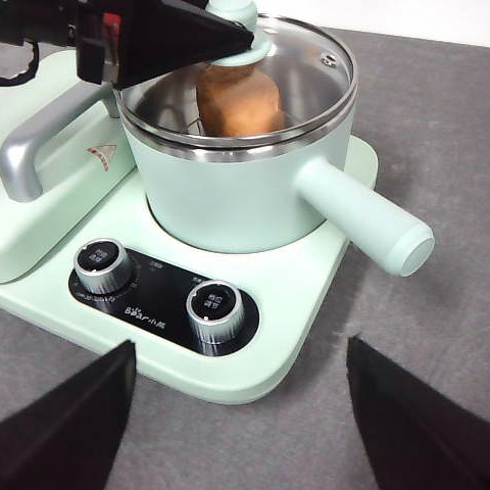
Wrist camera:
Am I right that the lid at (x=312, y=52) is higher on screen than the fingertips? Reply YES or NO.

YES

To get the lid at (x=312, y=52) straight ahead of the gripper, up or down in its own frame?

up

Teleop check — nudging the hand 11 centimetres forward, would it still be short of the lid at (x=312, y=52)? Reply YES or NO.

YES

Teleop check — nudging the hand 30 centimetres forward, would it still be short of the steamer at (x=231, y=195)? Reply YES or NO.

NO

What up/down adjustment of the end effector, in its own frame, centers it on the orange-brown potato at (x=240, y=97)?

up: 5.2 centimetres

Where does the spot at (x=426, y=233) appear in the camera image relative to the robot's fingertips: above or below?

above

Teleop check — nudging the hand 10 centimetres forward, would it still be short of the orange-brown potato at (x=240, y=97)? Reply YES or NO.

YES

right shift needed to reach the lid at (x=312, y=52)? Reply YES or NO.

YES

